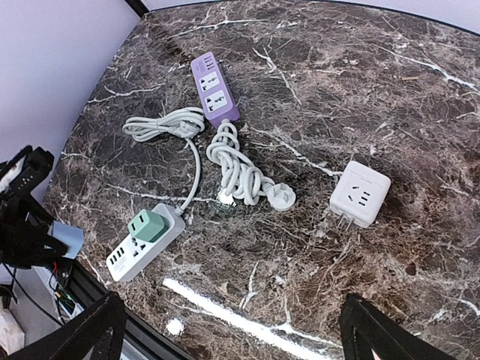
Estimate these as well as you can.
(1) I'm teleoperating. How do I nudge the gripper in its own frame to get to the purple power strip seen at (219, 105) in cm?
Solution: 2.4 centimeters to the left, 2.3 centimeters up and 35.1 centimeters forward
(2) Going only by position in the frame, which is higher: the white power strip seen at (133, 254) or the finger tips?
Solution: The white power strip seen at (133, 254)
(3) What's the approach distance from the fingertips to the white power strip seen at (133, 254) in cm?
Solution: 22.8 centimeters
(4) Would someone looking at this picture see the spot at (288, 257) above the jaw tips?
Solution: Yes
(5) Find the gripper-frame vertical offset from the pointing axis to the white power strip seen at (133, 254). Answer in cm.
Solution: 18.2 centimeters down
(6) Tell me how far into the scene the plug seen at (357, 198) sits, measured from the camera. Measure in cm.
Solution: 26.0 centimeters
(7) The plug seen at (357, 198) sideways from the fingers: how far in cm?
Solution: 13.5 centimeters to the right
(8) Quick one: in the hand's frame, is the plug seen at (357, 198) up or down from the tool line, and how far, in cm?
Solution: 4.2 centimeters down
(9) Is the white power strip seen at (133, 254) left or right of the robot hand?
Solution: Left
